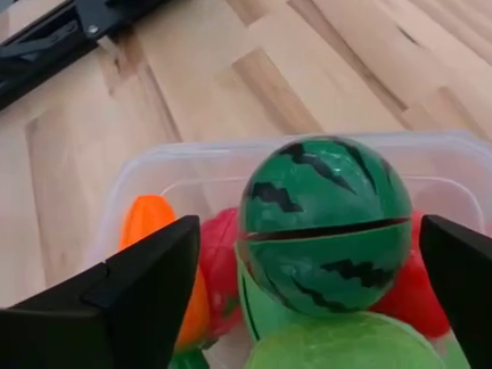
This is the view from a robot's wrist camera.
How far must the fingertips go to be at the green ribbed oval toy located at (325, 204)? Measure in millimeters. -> 15 mm
